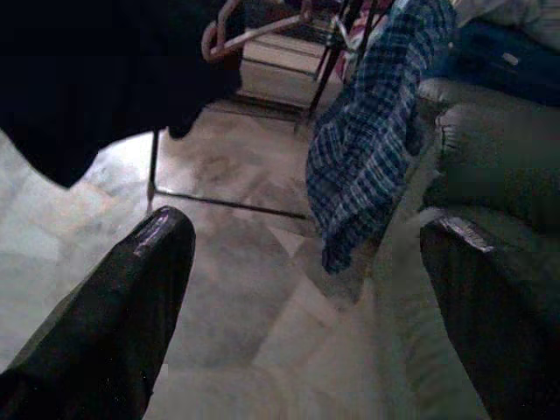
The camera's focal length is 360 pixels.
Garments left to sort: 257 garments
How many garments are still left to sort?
There are 257 garments left to sort.
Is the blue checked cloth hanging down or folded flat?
hanging down
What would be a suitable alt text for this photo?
Laundry hangs above a shiny tiled floor in a dim room, seen between two dark gripper fingers.
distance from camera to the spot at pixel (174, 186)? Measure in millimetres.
Looking through the camera, the spot at pixel (174, 186) is about 1112 millimeters away.
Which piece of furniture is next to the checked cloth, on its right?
a grey sofa
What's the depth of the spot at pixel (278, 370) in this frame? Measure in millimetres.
From the viewpoint of this photo, the spot at pixel (278, 370) is 753 millimeters away.
